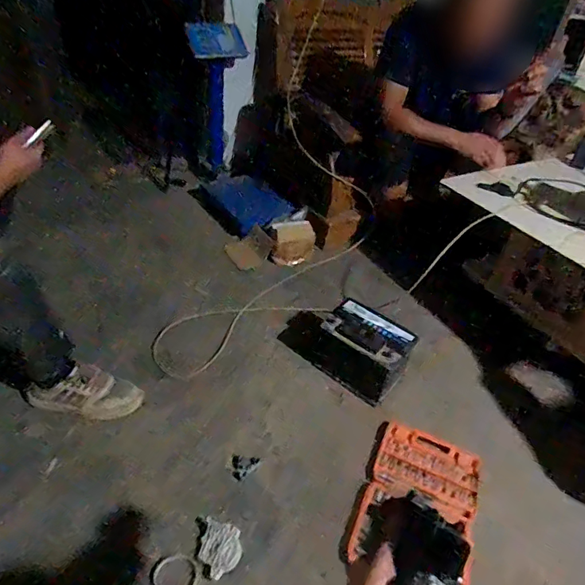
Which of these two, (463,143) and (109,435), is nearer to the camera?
(109,435)

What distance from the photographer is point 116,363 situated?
137.3cm

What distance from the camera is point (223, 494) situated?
1.04 meters

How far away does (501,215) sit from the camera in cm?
131.9

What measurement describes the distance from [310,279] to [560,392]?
975 millimetres

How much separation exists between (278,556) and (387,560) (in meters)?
0.60

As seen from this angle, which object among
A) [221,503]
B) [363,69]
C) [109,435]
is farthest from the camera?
[363,69]

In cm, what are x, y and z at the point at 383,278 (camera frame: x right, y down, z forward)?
(37.5, -5.8, 183.0)

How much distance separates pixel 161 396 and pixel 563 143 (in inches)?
84.59

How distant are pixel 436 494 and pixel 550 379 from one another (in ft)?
2.32

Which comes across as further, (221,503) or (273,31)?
(273,31)

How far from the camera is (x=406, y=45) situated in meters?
1.52

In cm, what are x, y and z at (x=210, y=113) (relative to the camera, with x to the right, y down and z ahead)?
(-37.6, -82.2, 204.4)

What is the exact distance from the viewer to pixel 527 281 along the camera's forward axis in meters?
1.47

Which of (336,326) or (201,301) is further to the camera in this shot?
(201,301)

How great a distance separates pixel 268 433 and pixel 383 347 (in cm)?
38.7

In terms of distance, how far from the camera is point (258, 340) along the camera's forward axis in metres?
1.44

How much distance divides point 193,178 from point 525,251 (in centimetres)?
149.6

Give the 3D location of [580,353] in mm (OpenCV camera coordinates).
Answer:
(934, 198, 1443)

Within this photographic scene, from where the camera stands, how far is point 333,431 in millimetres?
1209

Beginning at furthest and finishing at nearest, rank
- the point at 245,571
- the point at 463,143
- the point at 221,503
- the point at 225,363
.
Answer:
the point at 463,143 > the point at 225,363 > the point at 221,503 > the point at 245,571

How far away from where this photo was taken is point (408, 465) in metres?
1.13

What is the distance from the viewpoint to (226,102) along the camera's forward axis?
1970 mm
